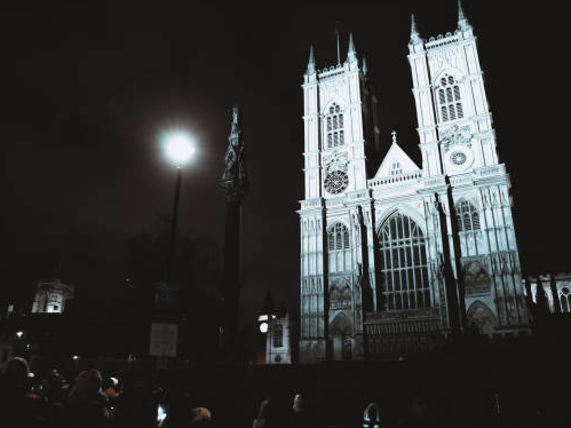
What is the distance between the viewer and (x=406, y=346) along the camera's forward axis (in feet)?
92.0

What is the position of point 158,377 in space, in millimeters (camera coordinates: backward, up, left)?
(-10774, -4578, 3571)

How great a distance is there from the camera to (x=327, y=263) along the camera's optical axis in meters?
34.7

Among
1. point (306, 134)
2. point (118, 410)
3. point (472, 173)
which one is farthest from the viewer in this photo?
point (306, 134)

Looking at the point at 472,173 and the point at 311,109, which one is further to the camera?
the point at 311,109

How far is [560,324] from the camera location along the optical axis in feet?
71.8

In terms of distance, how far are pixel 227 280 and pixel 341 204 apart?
2947cm

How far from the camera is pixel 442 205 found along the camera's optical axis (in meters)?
31.9

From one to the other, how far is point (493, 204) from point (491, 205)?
17cm

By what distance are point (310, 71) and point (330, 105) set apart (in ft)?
17.2

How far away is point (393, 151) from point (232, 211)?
32295mm

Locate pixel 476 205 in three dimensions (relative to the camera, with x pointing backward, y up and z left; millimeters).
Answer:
(-31122, 678, -15006)

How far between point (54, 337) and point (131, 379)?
18.2 metres

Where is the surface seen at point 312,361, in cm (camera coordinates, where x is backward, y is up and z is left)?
(-3131, -1184, -220)

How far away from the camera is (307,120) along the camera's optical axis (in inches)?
1605

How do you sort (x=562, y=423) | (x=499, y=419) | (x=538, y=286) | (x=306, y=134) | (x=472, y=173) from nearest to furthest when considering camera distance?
(x=562, y=423)
(x=499, y=419)
(x=538, y=286)
(x=472, y=173)
(x=306, y=134)

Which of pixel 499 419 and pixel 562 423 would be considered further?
pixel 499 419

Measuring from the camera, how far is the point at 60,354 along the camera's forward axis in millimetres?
23059

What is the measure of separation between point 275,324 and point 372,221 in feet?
66.5

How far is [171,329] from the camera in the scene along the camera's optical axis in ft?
23.3

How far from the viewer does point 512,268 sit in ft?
92.6

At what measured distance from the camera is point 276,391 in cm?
371

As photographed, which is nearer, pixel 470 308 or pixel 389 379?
pixel 389 379
